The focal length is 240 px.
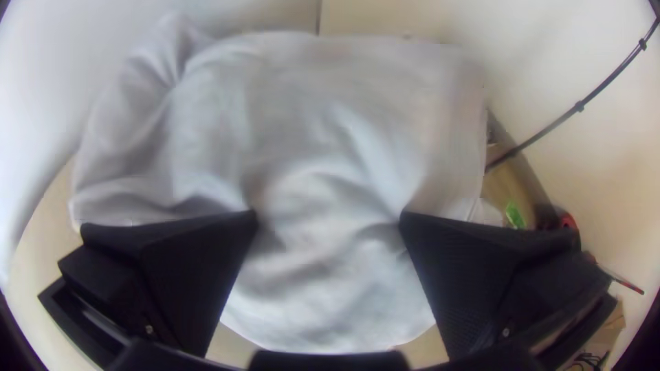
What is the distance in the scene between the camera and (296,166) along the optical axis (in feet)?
0.377

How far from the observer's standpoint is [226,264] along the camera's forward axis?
0.256 feet

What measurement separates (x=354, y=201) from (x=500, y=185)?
1542 mm

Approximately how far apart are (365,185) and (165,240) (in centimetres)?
8.9

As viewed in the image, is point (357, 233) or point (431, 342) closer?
point (357, 233)

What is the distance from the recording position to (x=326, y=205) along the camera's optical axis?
0.110 meters

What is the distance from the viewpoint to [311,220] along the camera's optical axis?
0.108 m

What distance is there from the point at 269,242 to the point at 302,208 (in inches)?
0.90

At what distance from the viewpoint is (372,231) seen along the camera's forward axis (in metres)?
0.107

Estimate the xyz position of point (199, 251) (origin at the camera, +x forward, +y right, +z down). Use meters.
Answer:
(0.062, -0.042, 0.030)

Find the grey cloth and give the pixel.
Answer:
(323, 138)

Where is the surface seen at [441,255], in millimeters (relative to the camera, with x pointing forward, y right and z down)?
(73, 40, 35)

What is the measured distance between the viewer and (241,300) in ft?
0.307

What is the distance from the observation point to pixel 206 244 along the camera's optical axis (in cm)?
6.7

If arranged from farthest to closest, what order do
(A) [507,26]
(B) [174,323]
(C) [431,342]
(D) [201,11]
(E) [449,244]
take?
(A) [507,26] → (D) [201,11] → (C) [431,342] → (E) [449,244] → (B) [174,323]

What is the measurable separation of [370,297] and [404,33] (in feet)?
3.867

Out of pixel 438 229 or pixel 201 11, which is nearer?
pixel 438 229

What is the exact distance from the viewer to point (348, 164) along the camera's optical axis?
0.115m
